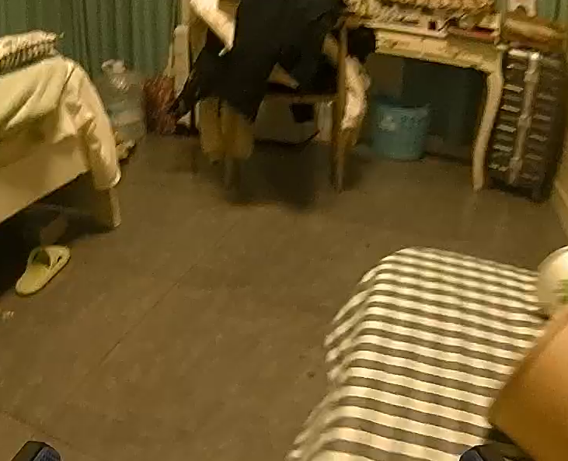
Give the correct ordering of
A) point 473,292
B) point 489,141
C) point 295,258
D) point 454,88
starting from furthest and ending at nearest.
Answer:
point 454,88 > point 489,141 > point 295,258 > point 473,292

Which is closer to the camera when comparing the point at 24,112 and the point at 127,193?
the point at 24,112

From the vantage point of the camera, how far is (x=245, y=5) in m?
1.43

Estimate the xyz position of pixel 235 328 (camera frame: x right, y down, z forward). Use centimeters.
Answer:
(-12.1, 24.1, 115.7)

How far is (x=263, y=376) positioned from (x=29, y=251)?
93.2cm

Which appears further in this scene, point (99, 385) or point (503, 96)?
point (503, 96)

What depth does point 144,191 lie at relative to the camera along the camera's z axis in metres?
1.93

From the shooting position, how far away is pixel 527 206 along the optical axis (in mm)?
2077

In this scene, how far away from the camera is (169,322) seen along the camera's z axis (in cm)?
116.2

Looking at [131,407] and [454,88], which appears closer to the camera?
[131,407]

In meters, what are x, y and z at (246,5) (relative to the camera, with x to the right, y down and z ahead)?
(-0.110, -0.738, 1.430)

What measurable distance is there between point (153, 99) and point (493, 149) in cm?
186.1

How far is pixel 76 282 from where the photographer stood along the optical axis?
129.5 cm

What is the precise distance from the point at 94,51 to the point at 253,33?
2225 millimetres

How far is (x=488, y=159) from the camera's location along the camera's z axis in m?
2.16

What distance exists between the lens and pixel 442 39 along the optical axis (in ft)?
6.50

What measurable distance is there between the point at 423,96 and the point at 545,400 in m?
2.44

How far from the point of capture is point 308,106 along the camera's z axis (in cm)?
227.4

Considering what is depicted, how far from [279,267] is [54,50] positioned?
92.6 cm

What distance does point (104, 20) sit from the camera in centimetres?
300.0

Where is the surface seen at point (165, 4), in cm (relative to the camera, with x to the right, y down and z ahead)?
(-74.5, -151.8, 284.0)

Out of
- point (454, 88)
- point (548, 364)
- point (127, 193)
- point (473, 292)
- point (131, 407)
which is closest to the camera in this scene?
point (548, 364)

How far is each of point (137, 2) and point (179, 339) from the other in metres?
2.65
